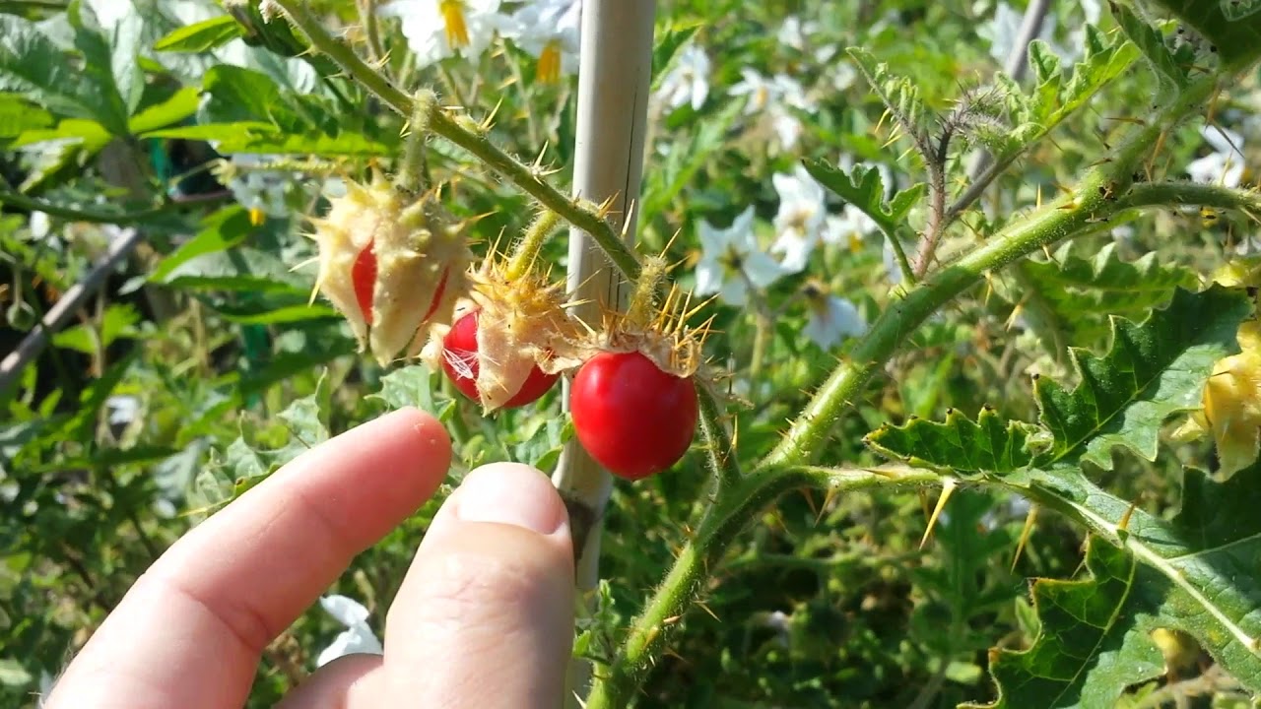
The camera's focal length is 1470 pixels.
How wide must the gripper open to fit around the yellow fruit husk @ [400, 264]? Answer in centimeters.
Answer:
2.0
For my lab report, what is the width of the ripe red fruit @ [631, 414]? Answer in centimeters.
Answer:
1.8
